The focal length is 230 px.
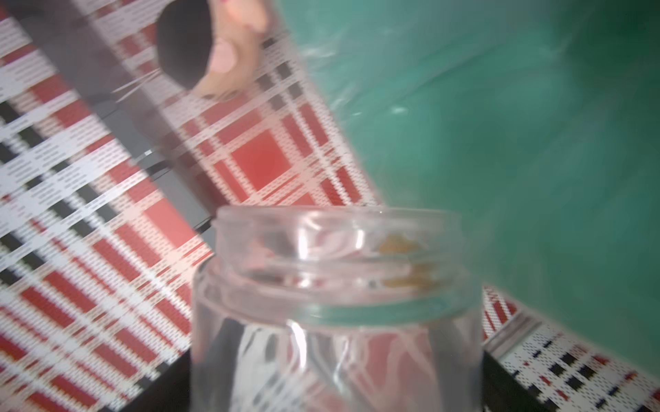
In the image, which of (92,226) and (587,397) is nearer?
(92,226)

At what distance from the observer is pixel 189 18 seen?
229mm

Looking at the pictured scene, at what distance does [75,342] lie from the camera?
1.113 ft

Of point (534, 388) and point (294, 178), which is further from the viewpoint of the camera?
point (534, 388)

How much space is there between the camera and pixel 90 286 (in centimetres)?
33.1

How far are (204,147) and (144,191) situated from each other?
0.330 feet

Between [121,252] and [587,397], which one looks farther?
[587,397]

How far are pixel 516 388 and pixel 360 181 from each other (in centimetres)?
37.8

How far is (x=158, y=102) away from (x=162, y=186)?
113 mm

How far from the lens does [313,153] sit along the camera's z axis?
1.302 feet

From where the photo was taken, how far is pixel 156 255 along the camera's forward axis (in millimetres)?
349

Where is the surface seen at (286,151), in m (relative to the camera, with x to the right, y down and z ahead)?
(-0.078, -0.080, 0.383)

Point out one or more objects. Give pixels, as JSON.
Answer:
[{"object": "clear lidless jar", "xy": [335, 321]}]

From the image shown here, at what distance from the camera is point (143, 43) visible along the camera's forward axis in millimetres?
303

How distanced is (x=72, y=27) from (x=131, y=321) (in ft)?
1.232

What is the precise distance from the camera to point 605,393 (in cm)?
44.0

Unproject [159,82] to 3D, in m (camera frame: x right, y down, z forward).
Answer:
(-0.237, -0.154, 0.315)

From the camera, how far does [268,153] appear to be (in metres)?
0.375
